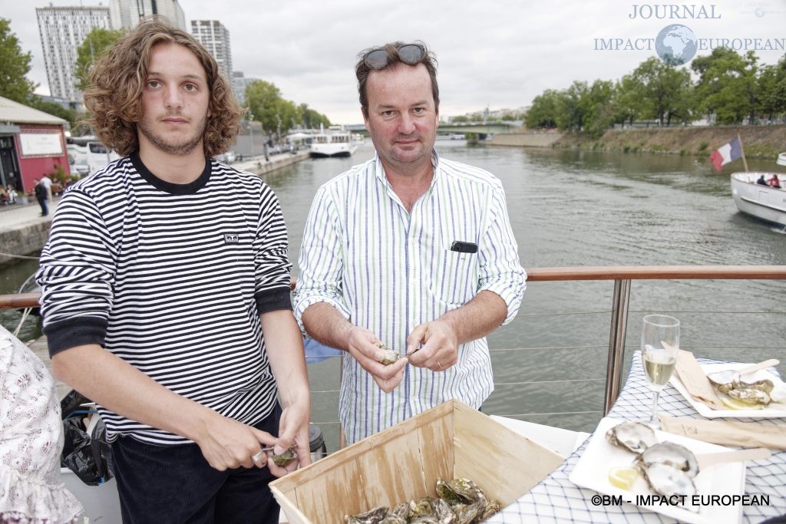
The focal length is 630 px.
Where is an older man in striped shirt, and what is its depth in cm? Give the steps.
Position in the image: (407, 256)
Edge pixels: (404, 45), (407, 416)
Size in pixels = sqrt((407 - 404)**2 + (416 - 45)**2) = 371 px
Actual size ~ 90.5 cm
Depth = focal length * actual size / size in pixels = 630 * 90.5 / 371 = 153.7 cm
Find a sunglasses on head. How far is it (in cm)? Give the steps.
Position in the image: (402, 53)
Edge pixels: (363, 60), (425, 51)
Size in pixels = sqrt((425 - 363)**2 + (60 - 51)**2) = 63 px
Actual size ~ 14.8 cm
Depth = focal length * actual size / size in pixels = 630 * 14.8 / 63 = 148.0 cm
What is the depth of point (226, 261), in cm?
132.5
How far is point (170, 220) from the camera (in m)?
1.27
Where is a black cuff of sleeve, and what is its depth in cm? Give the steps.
Position in the image: (74, 333)
Edge pixels: (46, 338), (106, 327)
Size in pixels = sqrt((106 - 46)**2 + (338 - 327)**2) = 61 px
Actual size ~ 10.8 cm
Depth = focal length * actual size / size in pixels = 630 * 10.8 / 61 = 111.5 cm
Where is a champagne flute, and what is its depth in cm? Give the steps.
Position in the image: (658, 354)
Edge pixels: (654, 425), (662, 315)
Size in pixels = sqrt((662 - 654)**2 + (425 - 315)**2) = 110 px
Actual size ~ 20.6 cm
Depth = focal length * actual size / size in pixels = 630 * 20.6 / 110 = 118.0 cm
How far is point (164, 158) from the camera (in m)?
1.29
